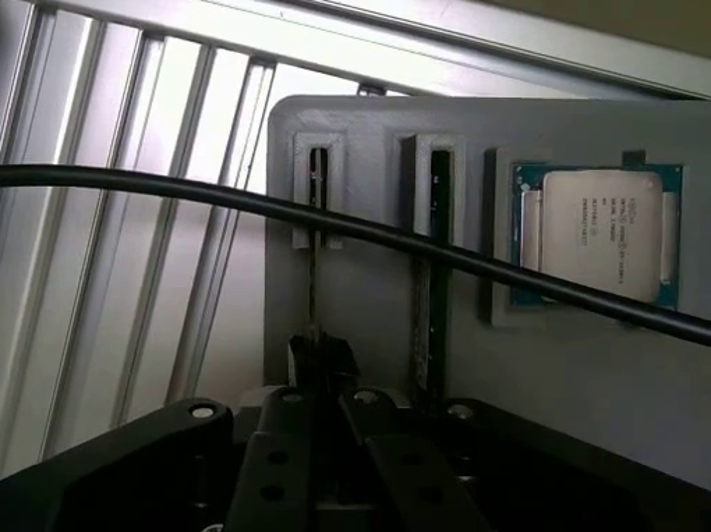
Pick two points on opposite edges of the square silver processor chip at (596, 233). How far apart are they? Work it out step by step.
Physical size ~ 4.0 cm
Opposite edges: (539, 230), (663, 237)
Size in pixels = sqrt((663 - 539)**2 + (237 - 230)**2) = 124 px
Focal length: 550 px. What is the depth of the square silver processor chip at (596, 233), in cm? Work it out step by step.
Depth = focal length * physical size / size in pixels = 550 * 4.0 / 124 = 17.7 cm
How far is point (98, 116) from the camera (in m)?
0.197
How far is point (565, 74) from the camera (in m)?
0.194
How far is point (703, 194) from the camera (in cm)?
18.2
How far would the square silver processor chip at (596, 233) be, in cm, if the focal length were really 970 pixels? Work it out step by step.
Depth = focal length * physical size / size in pixels = 970 * 4.0 / 124 = 31.3 cm
